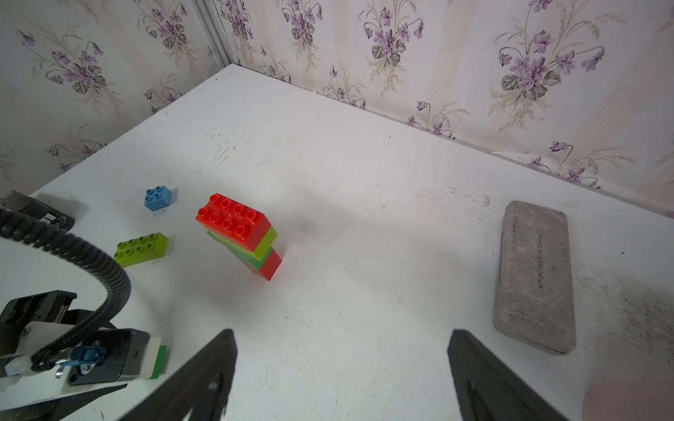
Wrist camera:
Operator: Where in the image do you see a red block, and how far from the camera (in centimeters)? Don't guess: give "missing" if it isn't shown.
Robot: (239, 233), 21.2 cm
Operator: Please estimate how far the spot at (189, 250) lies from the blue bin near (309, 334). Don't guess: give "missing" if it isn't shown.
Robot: missing
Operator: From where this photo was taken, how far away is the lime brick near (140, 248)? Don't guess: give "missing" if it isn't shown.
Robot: The lime brick near (140, 248) appears at a camera distance of 36.1 cm.
